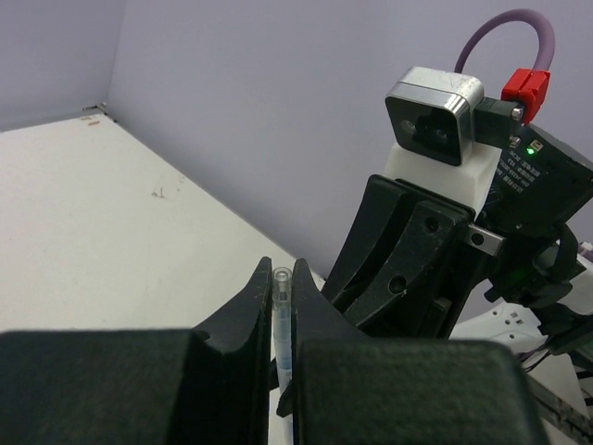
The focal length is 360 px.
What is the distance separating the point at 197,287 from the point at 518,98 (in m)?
0.54

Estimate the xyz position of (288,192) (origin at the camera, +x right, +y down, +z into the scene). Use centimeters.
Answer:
(-2.9, -7.0, 76.7)

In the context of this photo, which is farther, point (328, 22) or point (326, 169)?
point (326, 169)

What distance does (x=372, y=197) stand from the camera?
19.5 cm

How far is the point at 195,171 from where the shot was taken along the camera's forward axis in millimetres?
837

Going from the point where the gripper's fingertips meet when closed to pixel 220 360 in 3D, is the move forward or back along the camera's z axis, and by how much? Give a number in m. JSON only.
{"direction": "back", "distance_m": 0.093}

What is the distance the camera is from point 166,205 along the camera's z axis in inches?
27.46

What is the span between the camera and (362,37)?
1.953 feet

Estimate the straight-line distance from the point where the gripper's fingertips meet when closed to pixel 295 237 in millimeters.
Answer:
657

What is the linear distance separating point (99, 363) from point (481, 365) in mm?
35

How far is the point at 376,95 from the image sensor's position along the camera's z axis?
0.62 metres

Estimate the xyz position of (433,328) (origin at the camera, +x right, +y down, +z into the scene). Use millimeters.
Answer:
(69, 54, 189)

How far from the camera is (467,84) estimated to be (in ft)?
0.53

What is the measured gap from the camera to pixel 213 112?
757 mm

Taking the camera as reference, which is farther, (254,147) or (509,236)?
(254,147)

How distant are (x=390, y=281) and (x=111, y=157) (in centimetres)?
70.8

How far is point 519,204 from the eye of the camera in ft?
0.73

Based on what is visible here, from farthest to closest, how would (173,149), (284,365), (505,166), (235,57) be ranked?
(173,149), (235,57), (505,166), (284,365)

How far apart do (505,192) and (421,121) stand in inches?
3.56

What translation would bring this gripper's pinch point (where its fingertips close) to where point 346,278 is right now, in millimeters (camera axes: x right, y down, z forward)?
(31, 3, 39)

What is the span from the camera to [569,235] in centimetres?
25.0

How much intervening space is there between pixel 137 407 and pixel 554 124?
66.6 centimetres

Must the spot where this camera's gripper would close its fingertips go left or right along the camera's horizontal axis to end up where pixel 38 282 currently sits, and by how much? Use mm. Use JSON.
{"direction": "left", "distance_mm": 344}

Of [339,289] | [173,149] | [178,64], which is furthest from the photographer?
[173,149]

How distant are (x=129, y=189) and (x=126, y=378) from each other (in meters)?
0.72

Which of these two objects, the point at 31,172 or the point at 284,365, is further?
the point at 31,172

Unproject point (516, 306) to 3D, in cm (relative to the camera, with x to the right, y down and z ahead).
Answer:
(28.5, 10.8, 47.6)
